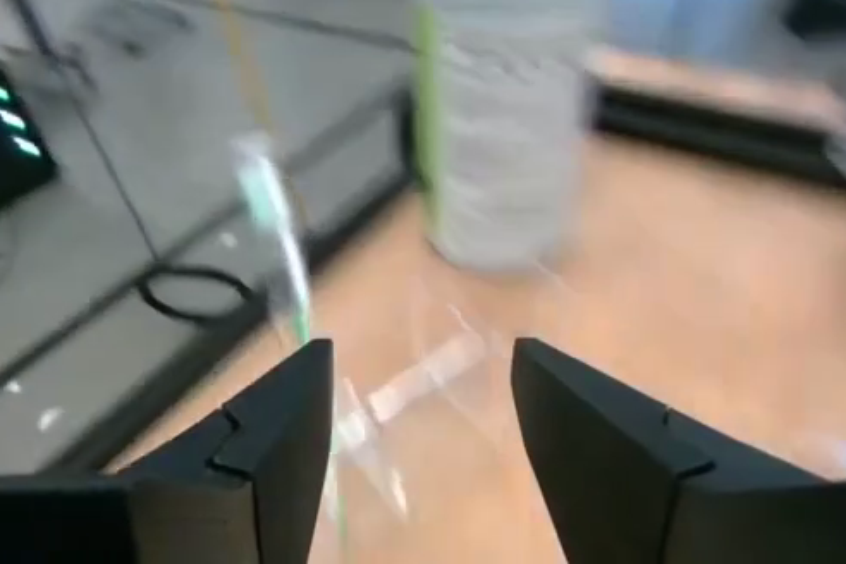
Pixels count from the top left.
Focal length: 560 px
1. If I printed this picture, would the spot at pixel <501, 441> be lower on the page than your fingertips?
Yes.
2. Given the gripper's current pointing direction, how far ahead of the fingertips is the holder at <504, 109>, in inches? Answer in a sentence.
The along-axis distance from the fingertips to the holder at <504, 109> works out to 9.0 in.
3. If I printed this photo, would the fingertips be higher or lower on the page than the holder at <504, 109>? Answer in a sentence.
In the photo, the fingertips appear lower than the holder at <504, 109>.
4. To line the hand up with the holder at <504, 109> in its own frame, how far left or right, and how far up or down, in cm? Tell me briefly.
Shift 6.6 cm right and 2.8 cm up.
